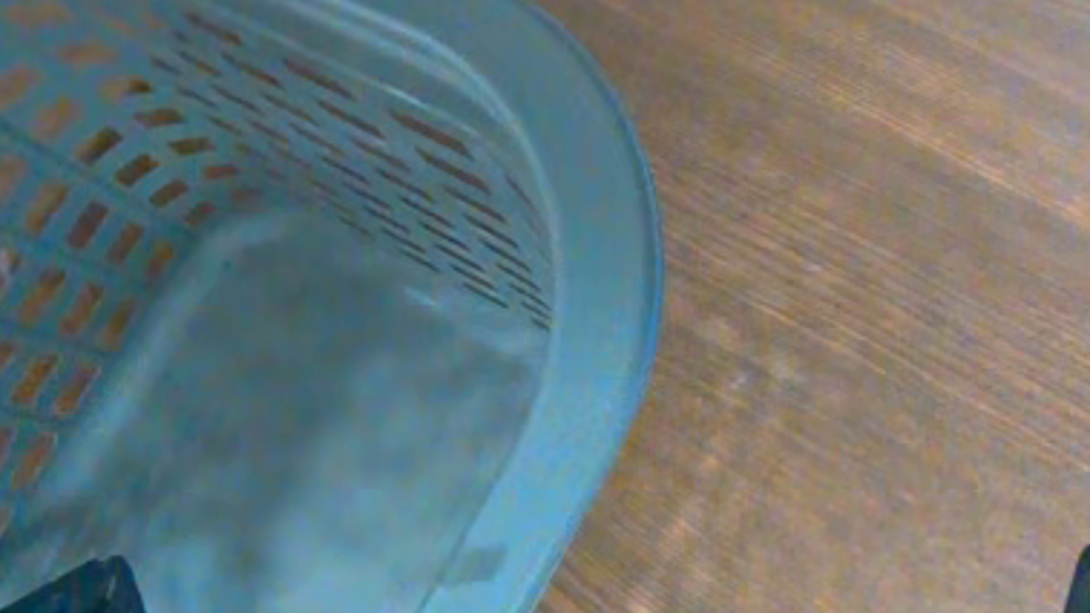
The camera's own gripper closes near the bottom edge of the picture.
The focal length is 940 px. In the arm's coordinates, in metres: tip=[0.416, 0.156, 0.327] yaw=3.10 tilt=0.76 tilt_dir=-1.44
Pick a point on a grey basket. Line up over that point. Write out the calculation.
Grey basket: pixel (64, 73)
Where the gripper would land: (728, 562)
Gap right in the image ≈ -0.241 m
Gap up in the image ≈ 0.174 m
Image right, in the arm's axes = (cos(yaw), sin(yaw)) = (cos(3.10), sin(3.10)) = (-0.999, 0.042)
Image up, in the arm's axes = (-sin(yaw), cos(yaw)) = (-0.042, -0.999)
Move = gap right · image right + gap up · image up = -0.241 · (-0.999, 0.042) + 0.174 · (-0.042, -0.999) = (0.233, -0.184) m
Target = tip + move = (0.416, 0.156) + (0.233, -0.184) = (0.649, -0.028) m
Length of the move = √(0.233² + (-0.184)²) = 0.297 m
Lined up already (within 0.02 m)? 0.297 ≥ 0.02, so no
